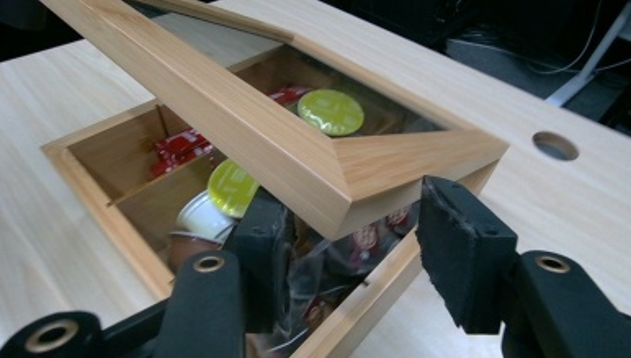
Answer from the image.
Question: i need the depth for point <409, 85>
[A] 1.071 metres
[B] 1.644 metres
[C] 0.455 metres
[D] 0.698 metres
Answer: [C]

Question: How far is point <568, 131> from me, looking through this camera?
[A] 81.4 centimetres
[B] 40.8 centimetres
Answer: [B]

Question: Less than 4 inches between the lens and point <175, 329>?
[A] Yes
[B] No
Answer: [A]

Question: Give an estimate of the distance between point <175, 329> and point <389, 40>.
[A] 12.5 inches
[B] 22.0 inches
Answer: [B]

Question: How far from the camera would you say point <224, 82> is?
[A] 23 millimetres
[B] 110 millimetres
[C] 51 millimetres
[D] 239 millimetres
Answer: [B]

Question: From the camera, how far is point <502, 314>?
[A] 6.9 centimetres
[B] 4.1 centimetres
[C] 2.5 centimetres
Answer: [A]

